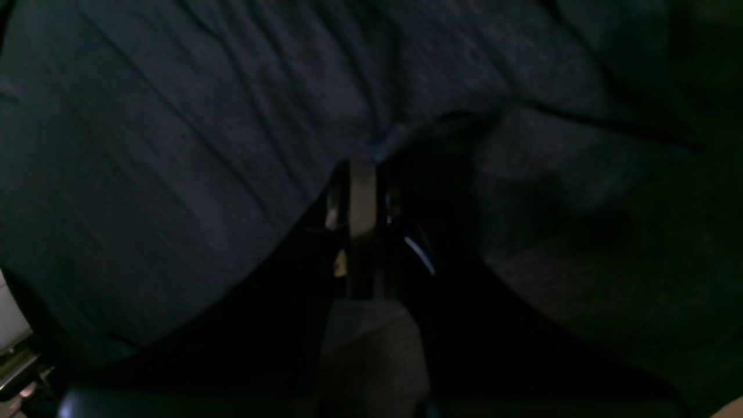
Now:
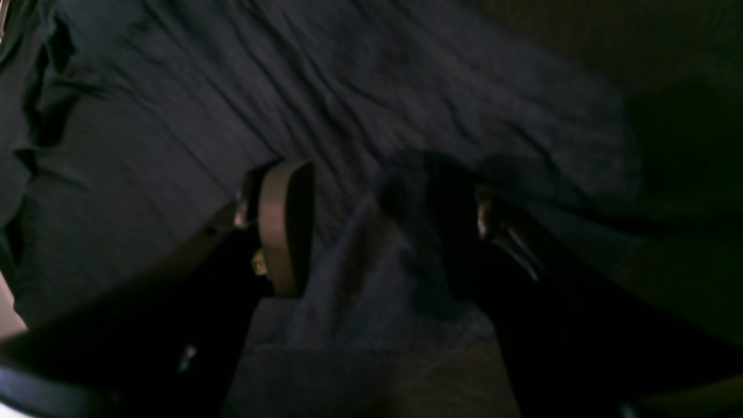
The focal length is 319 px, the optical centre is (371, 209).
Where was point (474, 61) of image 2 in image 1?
out of view
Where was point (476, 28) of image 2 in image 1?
out of view
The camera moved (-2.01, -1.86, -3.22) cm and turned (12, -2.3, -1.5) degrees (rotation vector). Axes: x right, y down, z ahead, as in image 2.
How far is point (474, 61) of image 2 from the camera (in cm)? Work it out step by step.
Same point in image 1: out of view, so can't triangulate
Depth by eye ≈ 13.9 cm
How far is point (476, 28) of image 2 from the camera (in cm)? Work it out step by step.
Same point in image 1: out of view, so can't triangulate
Depth by eye ≈ 13.5 cm
